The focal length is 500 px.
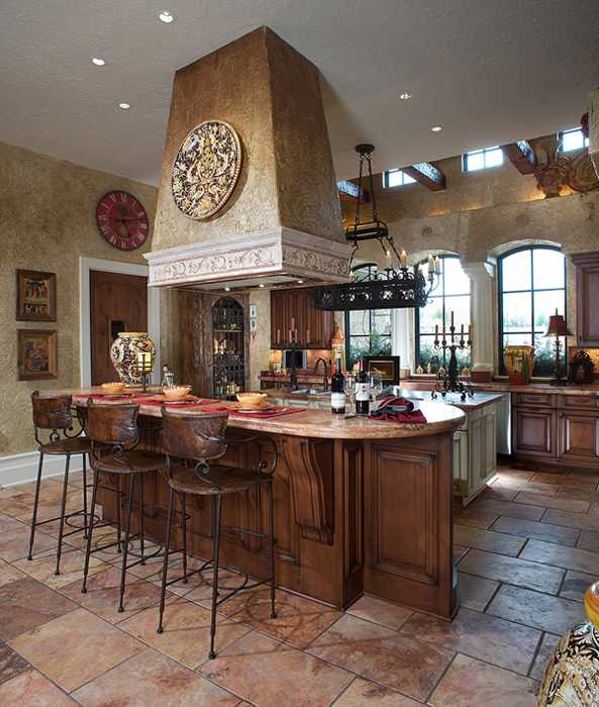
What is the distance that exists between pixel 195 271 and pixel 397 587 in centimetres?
239

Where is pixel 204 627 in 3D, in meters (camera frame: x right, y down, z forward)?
(-0.47, 1.37, 2.49)

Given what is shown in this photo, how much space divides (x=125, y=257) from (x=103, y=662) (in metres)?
4.91

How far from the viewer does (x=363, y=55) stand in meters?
3.53

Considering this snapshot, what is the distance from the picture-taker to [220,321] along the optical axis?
24.5 ft

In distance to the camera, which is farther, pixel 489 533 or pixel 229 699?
pixel 489 533

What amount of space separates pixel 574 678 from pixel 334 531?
182 cm

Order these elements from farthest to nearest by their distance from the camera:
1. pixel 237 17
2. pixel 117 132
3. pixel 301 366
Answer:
pixel 301 366 > pixel 117 132 > pixel 237 17

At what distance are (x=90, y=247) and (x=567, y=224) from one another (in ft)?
18.9

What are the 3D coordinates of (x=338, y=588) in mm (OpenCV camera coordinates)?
(209, 1247, 2656)

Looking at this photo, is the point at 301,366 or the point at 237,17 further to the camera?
the point at 301,366

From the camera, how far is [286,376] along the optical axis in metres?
8.27

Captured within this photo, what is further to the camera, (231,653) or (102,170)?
(102,170)

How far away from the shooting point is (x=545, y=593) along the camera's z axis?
2.85 m

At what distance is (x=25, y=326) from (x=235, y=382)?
3.19 meters

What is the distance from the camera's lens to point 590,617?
0.87 metres

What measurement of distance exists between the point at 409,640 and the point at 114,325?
195 inches

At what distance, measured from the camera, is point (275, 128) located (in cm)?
326

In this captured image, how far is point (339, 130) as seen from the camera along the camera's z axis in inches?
189

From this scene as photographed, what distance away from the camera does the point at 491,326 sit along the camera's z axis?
6852mm

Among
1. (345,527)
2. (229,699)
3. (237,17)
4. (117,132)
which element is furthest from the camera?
(117,132)

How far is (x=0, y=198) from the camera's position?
16.5ft

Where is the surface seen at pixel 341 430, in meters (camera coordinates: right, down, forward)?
(0.20, 0.37, 2.40)
